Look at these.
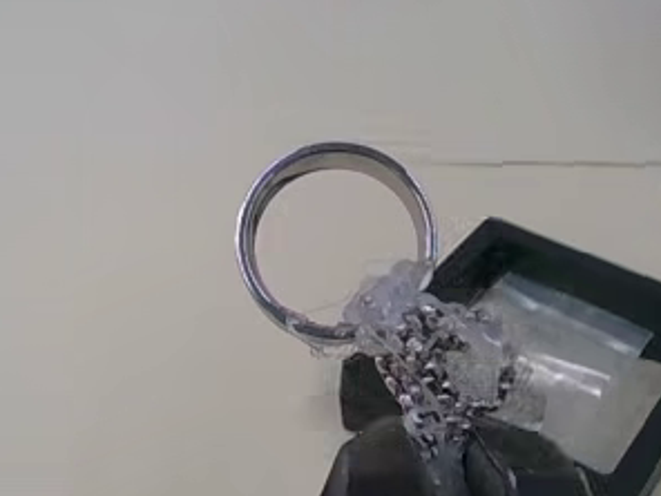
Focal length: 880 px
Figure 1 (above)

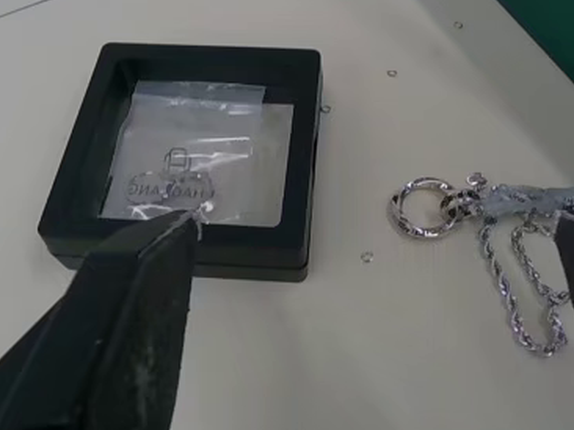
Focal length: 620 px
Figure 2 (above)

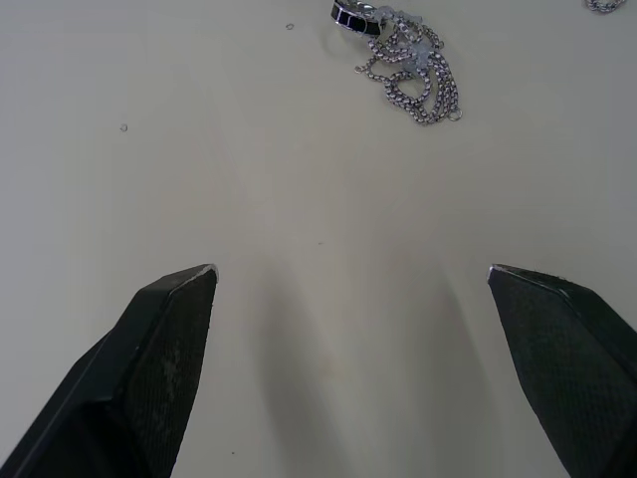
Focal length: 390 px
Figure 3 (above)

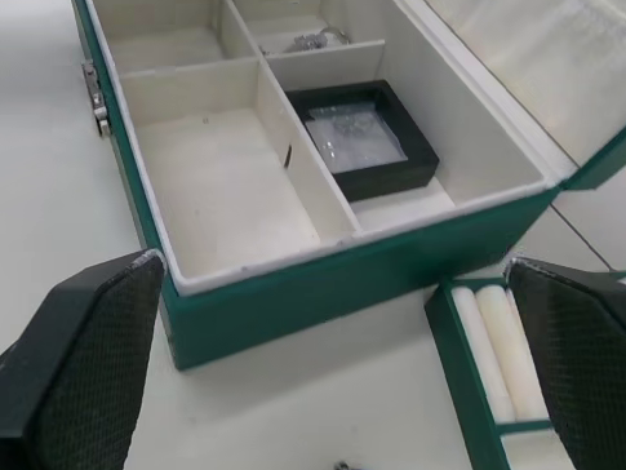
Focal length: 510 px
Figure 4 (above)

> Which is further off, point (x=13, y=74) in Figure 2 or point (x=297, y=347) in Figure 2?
point (x=13, y=74) in Figure 2
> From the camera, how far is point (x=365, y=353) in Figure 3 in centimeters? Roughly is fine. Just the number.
12
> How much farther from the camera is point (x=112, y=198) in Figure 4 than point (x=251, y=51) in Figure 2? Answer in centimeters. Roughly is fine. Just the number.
6
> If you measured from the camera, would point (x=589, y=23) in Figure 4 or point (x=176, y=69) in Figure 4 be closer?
point (x=589, y=23) in Figure 4
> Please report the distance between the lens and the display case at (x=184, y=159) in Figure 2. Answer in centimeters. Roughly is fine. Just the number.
19
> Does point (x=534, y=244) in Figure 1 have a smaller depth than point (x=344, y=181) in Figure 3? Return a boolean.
False
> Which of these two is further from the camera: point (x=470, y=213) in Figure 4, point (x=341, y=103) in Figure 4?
point (x=341, y=103) in Figure 4
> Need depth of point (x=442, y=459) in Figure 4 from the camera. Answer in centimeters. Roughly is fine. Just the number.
21
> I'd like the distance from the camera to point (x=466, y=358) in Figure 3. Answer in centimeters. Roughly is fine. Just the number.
12
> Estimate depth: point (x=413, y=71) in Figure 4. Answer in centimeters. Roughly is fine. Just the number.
28
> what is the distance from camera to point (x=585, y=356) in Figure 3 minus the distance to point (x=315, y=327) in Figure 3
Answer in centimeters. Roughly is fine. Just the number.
-7
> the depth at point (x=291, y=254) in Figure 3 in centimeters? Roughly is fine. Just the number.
14
